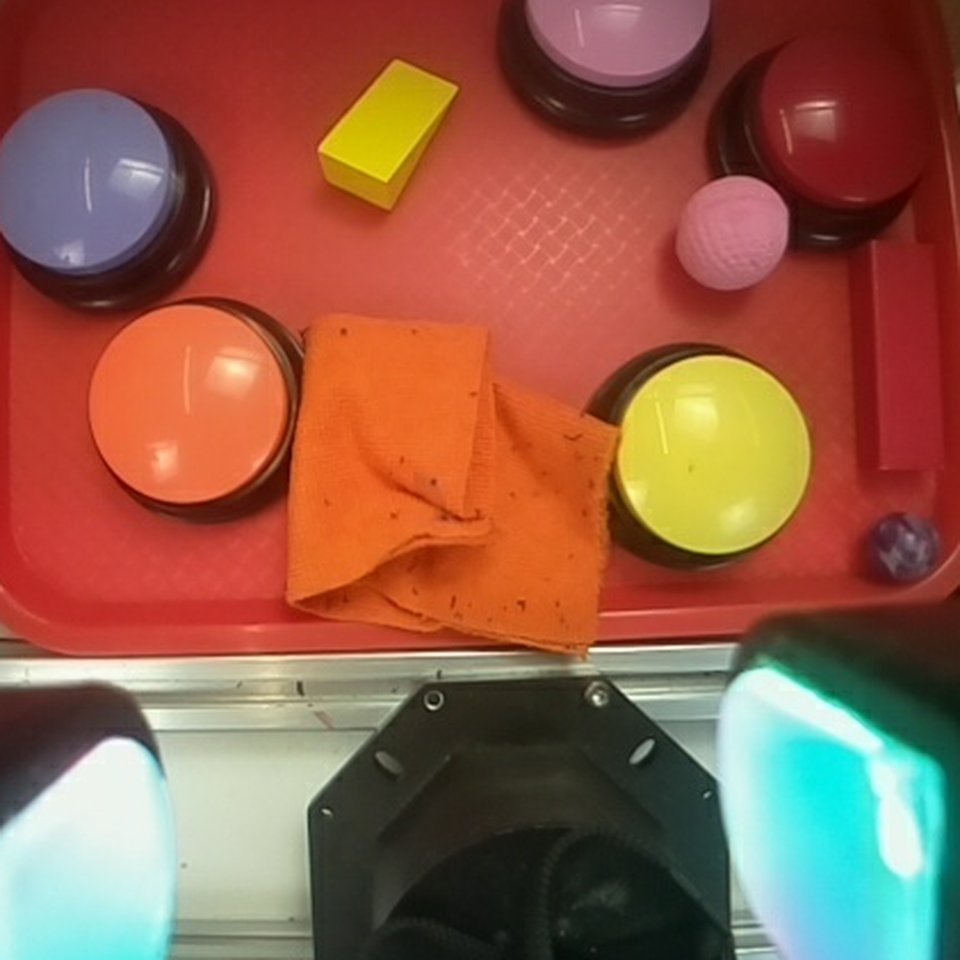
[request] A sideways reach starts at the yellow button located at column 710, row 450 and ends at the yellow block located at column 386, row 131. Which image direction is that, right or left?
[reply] left
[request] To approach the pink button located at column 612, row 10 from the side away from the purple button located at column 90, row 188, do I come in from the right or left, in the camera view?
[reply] right
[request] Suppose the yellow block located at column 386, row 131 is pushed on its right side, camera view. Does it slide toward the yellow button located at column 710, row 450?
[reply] no
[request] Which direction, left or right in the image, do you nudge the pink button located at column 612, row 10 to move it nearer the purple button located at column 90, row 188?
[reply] left
